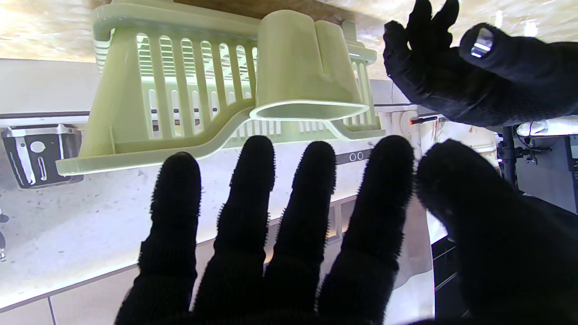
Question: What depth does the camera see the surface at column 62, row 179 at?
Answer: 46.3 cm

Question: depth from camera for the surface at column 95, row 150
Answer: 21.3 cm

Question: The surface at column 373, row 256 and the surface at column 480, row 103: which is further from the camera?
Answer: the surface at column 480, row 103

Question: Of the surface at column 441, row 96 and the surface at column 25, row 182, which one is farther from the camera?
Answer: the surface at column 25, row 182

